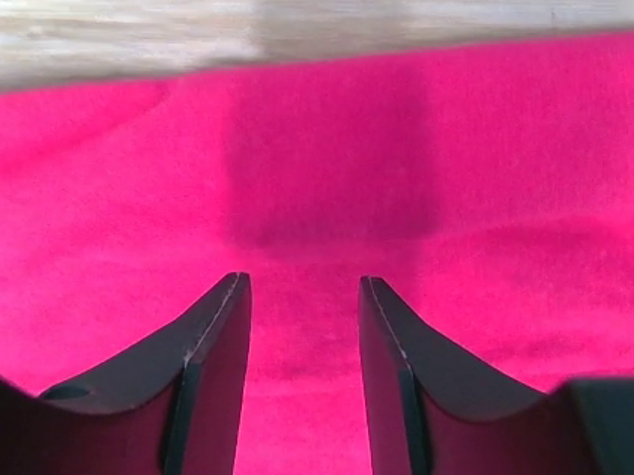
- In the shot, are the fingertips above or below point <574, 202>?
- below
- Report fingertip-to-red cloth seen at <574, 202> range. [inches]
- approx. 2.8 inches
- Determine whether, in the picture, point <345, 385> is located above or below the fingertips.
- below
